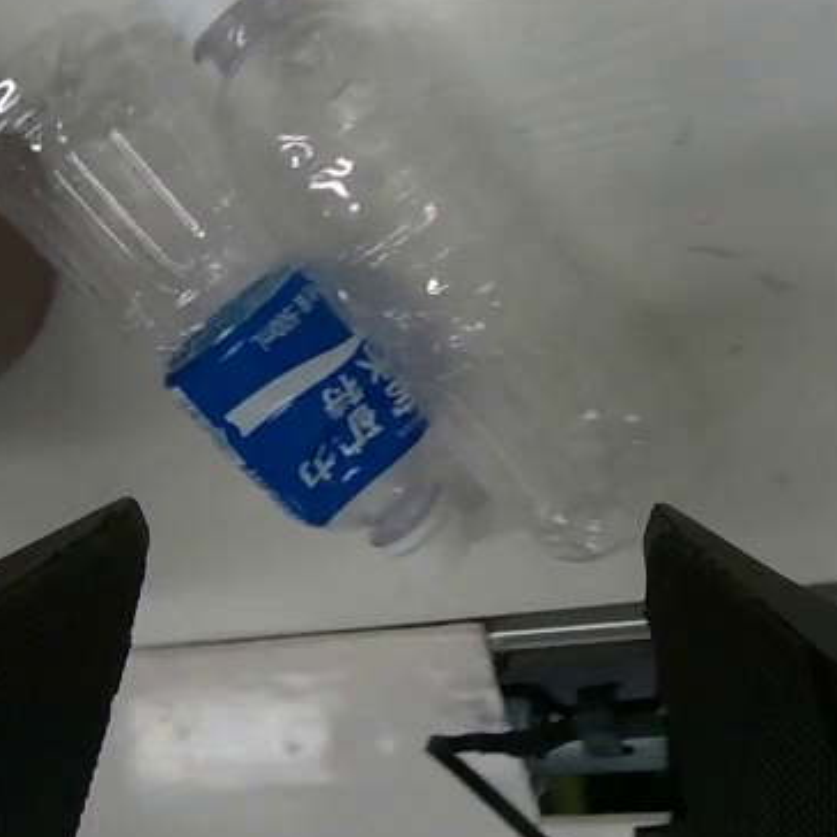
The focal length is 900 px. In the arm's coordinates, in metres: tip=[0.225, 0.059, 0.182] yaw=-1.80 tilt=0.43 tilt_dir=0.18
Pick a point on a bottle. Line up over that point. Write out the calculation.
Bottle: at (371, 178)
Where the gripper would land: (506, 233)
Offset right in the picture: about -0.043 m
Offset up in the picture: about 0.018 m
Picture right, in the arm's axes = (cos(yaw), sin(yaw)) = (cos(-1.80), sin(-1.80)) = (-0.227, -0.974)
Picture up, in the arm's axes = (-sin(yaw), cos(yaw)) = (0.974, -0.227)
Move = offset right * picture right + offset up * picture up = -0.043 * (-0.227, -0.974) + 0.018 * (0.974, -0.227) = (0.027, 0.038) m
New position = tip + move = (0.225, 0.059) + (0.027, 0.038) = (0.252, 0.097) m
Length of the move = sqrt(0.027^2 + 0.038^2) = 0.047 m
Lined up before the move (within 0.02 m)? 0.047 >= 0.02, so no
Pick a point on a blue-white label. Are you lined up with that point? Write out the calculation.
Blue-white label: at (288, 387)
Where the gripper would land: (506, 233)
Offset right in the picture: about -0.058 m
Offset up in the picture: about -0.035 m
Picture right, in the arm's axes = (cos(yaw), sin(yaw)) = (cos(-1.80), sin(-1.80)) = (-0.227, -0.974)
Picture up, in the arm's axes = (-sin(yaw), cos(yaw)) = (0.974, -0.227)
Move = offset right * picture right + offset up * picture up = -0.058 * (-0.227, -0.974) + (-0.035) * (0.974, -0.227) = (-0.021, 0.064) m
New position = tip + move = (0.225, 0.059) + (-0.021, 0.064) = (0.204, 0.123) m
Length of the move = sqrt((-0.021)^2 + 0.064^2) = 0.067 m
Lined up (within 0.02 m)? 0.067 >= 0.02, so no
